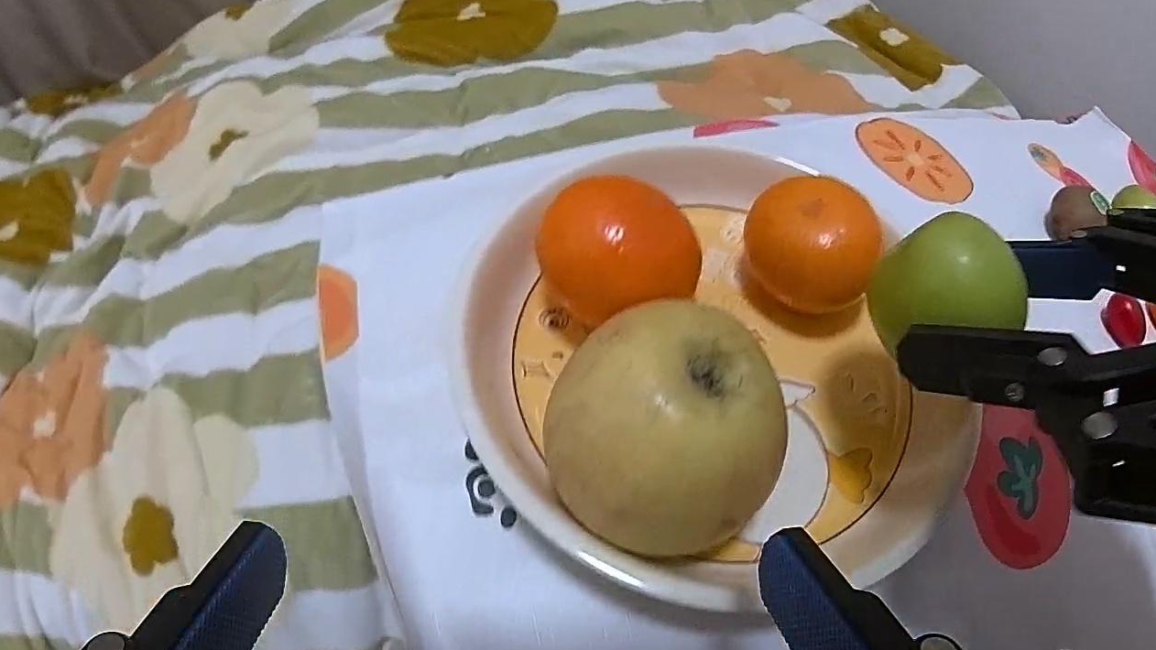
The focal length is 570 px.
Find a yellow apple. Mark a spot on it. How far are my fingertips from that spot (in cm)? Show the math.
Where the fingertips would meet: at (523, 514), depth: about 13.1 cm
Yellow apple: at (664, 416), depth: about 13.2 cm
Ahead = object depth - fingertip depth = 13.2 - 13.1 = 0.1 cm
Right of the fingertips: about 3.4 cm
Down from the fingertips: about -2.3 cm
Straight-line distance = sqrt(ahead^2 + right^2 + down^2) = sqrt(0.1^2 + 3.4^2 + (-2.3)^2) = 4.1 cm
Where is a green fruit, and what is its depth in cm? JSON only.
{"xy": [954, 276], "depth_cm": 11.6}
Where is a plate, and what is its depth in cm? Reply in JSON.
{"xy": [877, 461], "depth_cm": 17.4}
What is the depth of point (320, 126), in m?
0.61
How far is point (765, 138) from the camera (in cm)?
28.9
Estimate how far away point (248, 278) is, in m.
0.53
